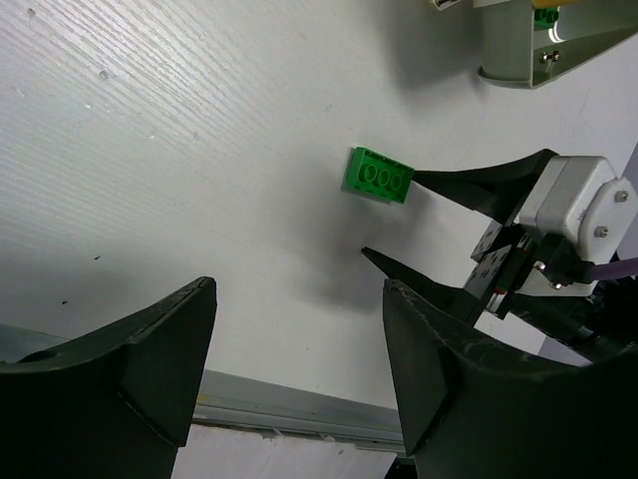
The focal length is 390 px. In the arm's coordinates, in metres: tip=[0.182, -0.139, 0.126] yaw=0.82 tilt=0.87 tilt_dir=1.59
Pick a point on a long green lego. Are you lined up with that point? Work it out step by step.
Long green lego: pixel (375, 175)
Going straight down, the gripper lands at: (178, 225)
Error right in the image ≈ 0.152 m
Error up in the image ≈ 0.017 m
Image right, in the arm's axes = (cos(yaw), sin(yaw)) = (cos(0.82), sin(0.82)) = (0.682, 0.731)
Image up, in the arm's axes = (-sin(yaw), cos(yaw)) = (-0.731, 0.682)
Move = error right * image right + error up * image up = 0.152 * (0.682, 0.731) + 0.017 * (-0.731, 0.682) = (0.091, 0.123) m
Target = tip + move = (0.182, -0.139) + (0.091, 0.123) = (0.273, -0.016) m
Distance to move = sqrt(0.091^2 + 0.123^2) = 0.153 m
Lined up (within 0.02 m)? 0.153 >= 0.02, so no
